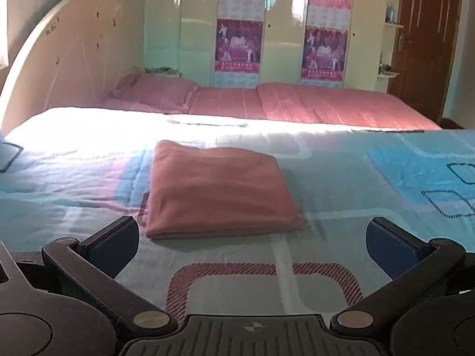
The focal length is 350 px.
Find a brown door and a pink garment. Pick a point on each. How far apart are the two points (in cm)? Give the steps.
Brown door: pixel (425, 29), depth ≈ 331.4 cm
Pink garment: pixel (218, 191), depth ≈ 49.8 cm
Gap in the image plane ≈ 231.0 cm
Depth gap = 331.4 - 49.8 = 281.6 cm
Straight-line distance = √(gap in the image plane² + depth gap²) = √(231.0² + 281.6²) = 364.2 cm
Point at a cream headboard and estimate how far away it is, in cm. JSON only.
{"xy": [63, 46], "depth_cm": 124.7}
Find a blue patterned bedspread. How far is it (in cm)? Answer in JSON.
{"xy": [416, 167], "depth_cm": 75.6}
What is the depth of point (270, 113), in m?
1.84
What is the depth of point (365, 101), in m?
2.24
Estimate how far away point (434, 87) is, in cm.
361.2
